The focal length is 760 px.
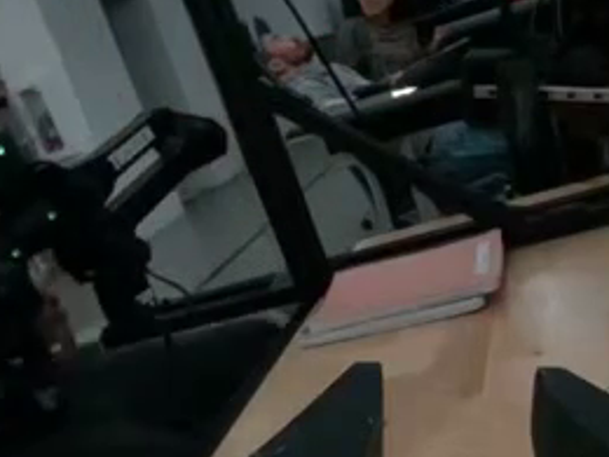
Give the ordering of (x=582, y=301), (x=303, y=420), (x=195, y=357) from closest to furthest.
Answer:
(x=303, y=420), (x=582, y=301), (x=195, y=357)

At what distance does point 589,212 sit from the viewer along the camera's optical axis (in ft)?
2.25

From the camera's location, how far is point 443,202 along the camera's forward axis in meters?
0.76

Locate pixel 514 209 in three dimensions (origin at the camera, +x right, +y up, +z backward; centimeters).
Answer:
(20.4, 1.8, -72.6)

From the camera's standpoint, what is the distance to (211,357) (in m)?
0.75

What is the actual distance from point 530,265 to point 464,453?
27.7 cm

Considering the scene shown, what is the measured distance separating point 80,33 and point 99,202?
4.18 meters

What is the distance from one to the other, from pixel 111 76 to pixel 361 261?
433.2 centimetres

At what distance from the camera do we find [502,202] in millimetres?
738

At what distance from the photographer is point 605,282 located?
576 millimetres

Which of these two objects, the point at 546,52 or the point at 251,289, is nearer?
the point at 546,52

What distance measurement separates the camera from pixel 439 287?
0.65m

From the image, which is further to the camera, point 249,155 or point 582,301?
point 249,155

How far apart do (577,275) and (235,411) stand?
0.973ft

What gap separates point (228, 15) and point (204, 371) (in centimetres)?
33.8

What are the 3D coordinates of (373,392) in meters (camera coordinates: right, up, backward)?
(0.009, -0.021, -0.097)

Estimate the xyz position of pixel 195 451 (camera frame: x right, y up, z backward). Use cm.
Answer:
(-7.9, -16.4, -56.5)

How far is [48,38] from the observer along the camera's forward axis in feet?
15.07

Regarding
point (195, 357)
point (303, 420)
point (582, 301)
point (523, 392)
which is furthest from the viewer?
point (195, 357)

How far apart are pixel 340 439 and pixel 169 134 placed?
35.15 inches

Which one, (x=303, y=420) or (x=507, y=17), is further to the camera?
(x=507, y=17)

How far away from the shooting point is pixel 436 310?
62.3 centimetres

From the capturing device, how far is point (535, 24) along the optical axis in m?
0.59
